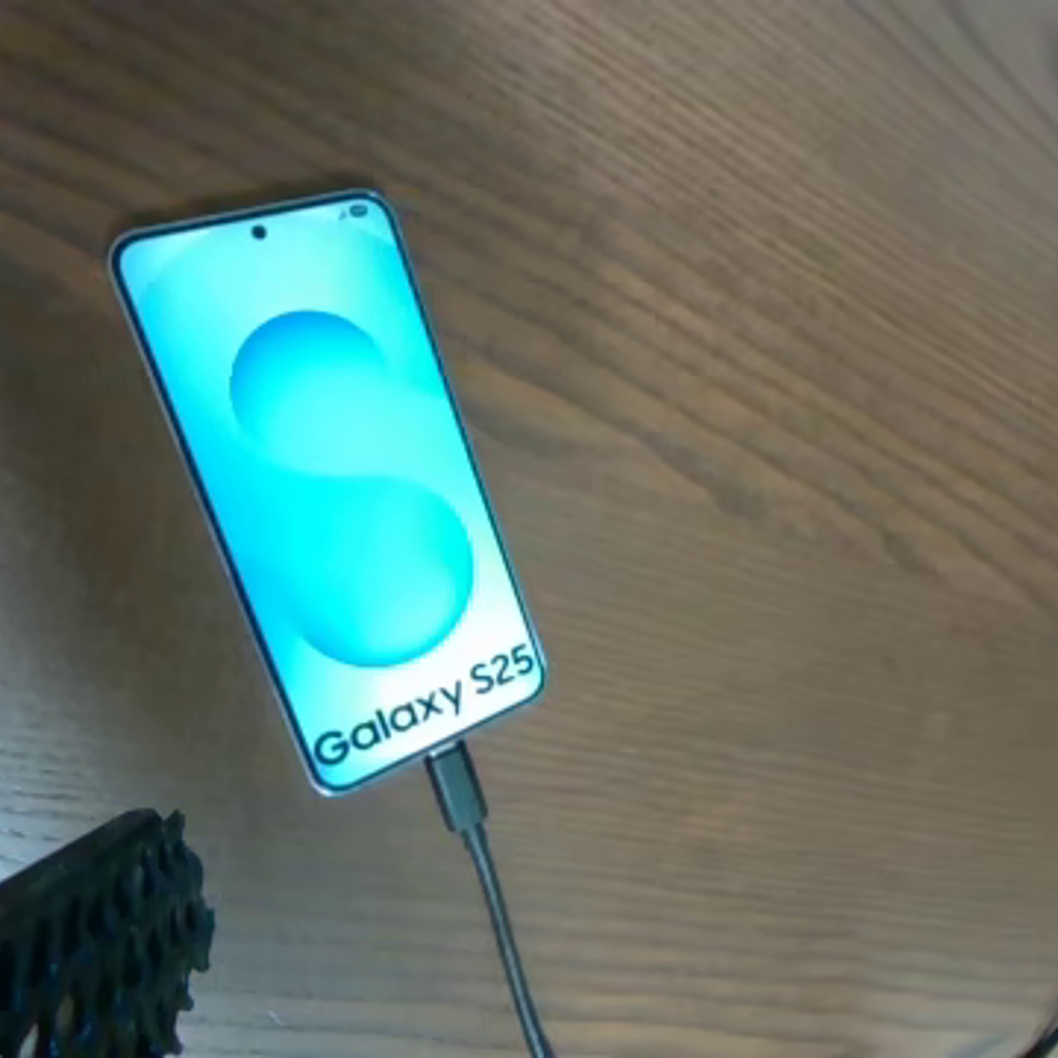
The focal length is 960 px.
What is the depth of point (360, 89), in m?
0.26
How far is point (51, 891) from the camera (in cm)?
7.5
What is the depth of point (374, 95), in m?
0.26
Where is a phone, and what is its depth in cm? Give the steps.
Position in the image: (265, 292)
Opposite edges: (241, 213), (440, 744)
Apparent size = √((440 − 241)² + (744 − 213)²) = 567 px
Actual size ≈ 14.5 cm
Distance = focal length × actual size / apparent size = 960 × 14.5 / 567 = 24.6 cm
